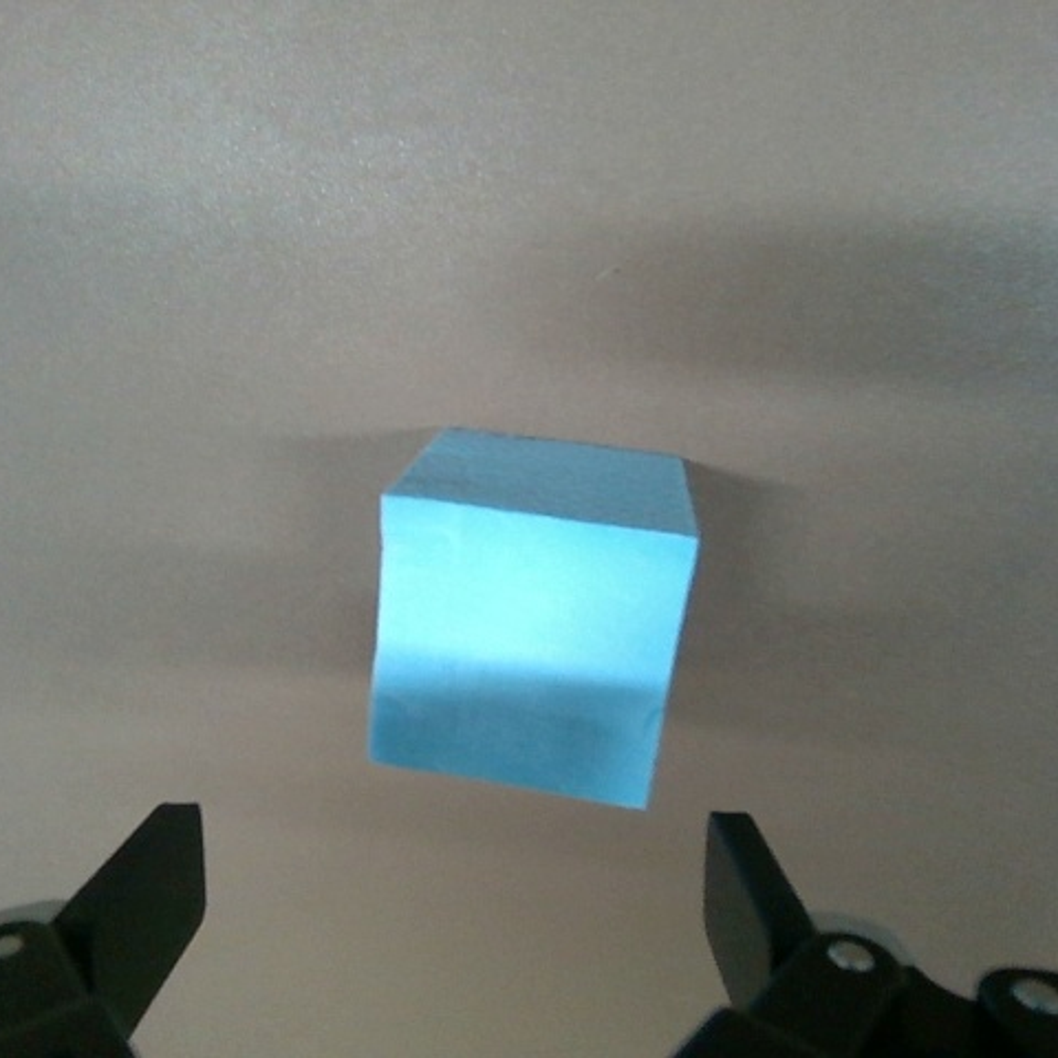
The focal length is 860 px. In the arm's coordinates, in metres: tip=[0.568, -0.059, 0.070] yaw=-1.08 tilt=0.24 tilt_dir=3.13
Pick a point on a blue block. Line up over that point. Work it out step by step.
Blue block: pixel (538, 560)
Going straight down, the gripper lands at: (501, 693)
Error right in the image ≈ 0.015 m
Error up in the image ≈ 0.059 m
Image right, in the arm's axes = (cos(yaw), sin(yaw)) = (cos(-1.08), sin(-1.08)) = (0.471, -0.882)
Image up, in the arm's axes = (-sin(yaw), cos(yaw)) = (0.882, 0.471)
Move = error right * image right + error up * image up = 0.015 * (0.471, -0.882) + 0.059 * (0.882, 0.471) = (0.059, 0.015) m
New position = tip + move = (0.568, -0.059) + (0.059, 0.015) = (0.627, -0.044) m
Length of the move = sqrt(0.059^2 + 0.015^2) = 0.061 m
Lined up before moving (within 0.02 m)? 0.061 >= 0.02, so no
